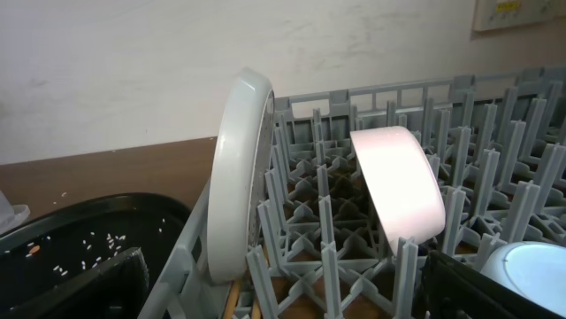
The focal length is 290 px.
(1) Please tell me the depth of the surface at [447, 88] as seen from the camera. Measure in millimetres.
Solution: 487
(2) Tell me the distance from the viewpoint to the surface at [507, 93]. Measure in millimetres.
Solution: 426
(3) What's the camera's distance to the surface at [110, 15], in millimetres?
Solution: 544
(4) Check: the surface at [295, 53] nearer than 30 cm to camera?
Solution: nope
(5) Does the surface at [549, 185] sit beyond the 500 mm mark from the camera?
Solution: nope
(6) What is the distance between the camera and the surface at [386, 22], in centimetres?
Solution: 54.0
